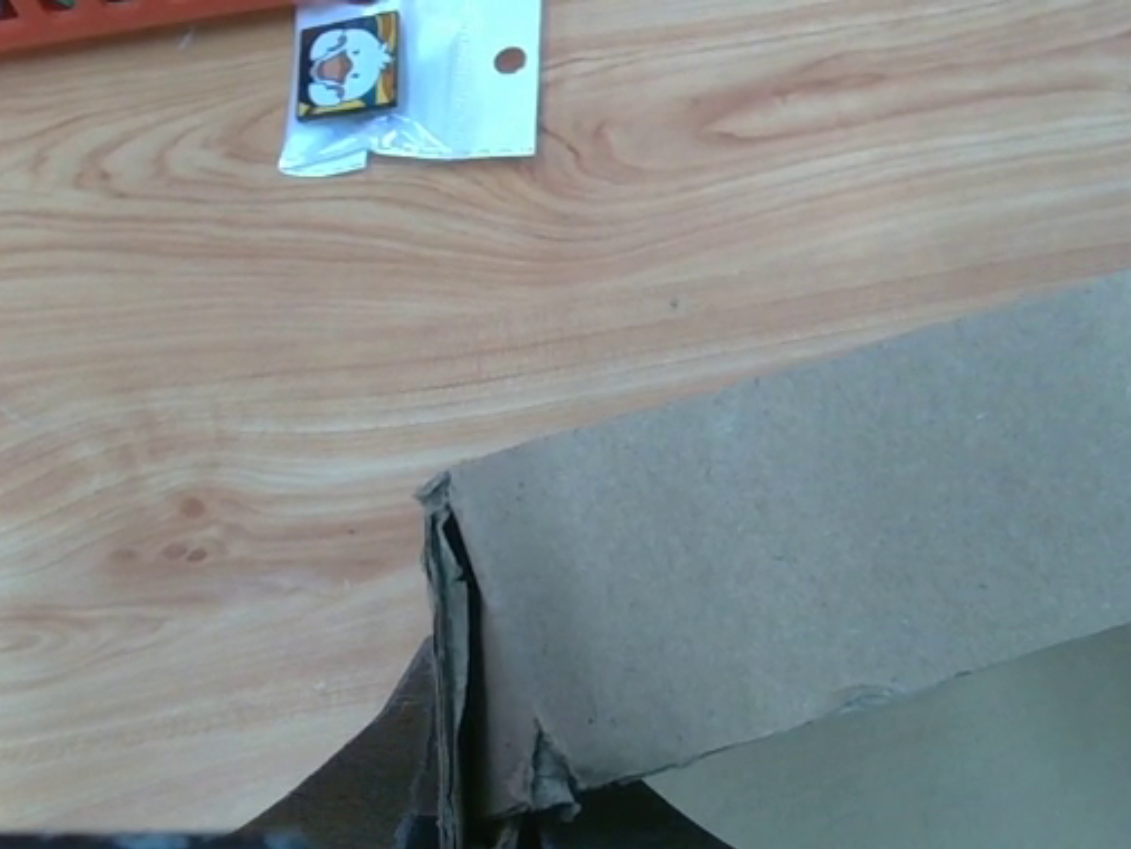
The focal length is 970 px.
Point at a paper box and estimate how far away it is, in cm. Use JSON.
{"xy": [908, 537], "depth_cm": 9.5}
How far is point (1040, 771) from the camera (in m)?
0.202
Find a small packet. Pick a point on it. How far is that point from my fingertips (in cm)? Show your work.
Where the fingertips would meet: at (477, 659), depth ~ 14.9 cm
Small packet: at (412, 79), depth ~ 24.1 cm
Forward = object depth - fingertip depth = 24.1 - 14.9 = 9.2 cm
Right of the fingertips ~ -1.7 cm
Down from the fingertips ~ -13.4 cm
Straight-line distance = sqrt(forward**2 + right**2 + down**2) = sqrt(9.2**2 + (-1.7)**2 + (-13.4)**2) = 16.3 cm
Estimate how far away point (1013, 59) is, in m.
0.244
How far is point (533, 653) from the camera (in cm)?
9.5
